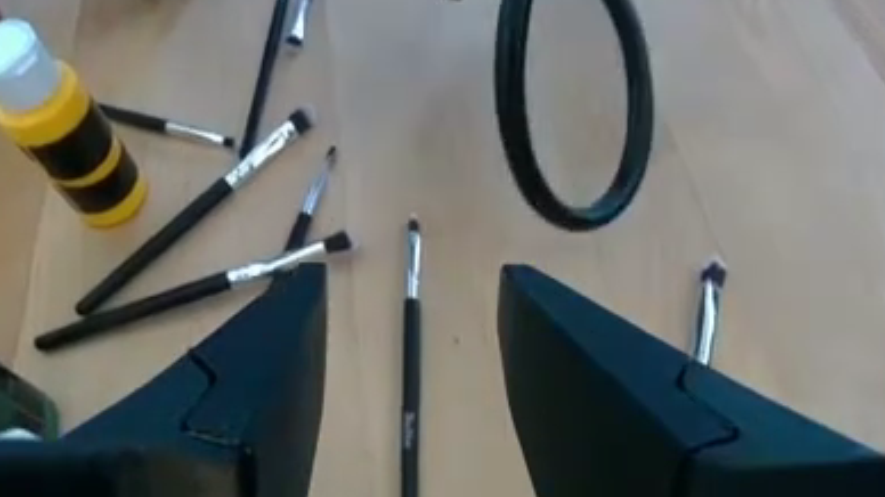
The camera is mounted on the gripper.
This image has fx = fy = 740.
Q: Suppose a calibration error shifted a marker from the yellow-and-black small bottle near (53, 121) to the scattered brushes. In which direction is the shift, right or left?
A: right
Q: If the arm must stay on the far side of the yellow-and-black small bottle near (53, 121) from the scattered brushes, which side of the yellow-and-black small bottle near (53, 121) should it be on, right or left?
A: left
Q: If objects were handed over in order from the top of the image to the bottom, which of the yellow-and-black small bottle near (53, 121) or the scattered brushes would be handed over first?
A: the yellow-and-black small bottle
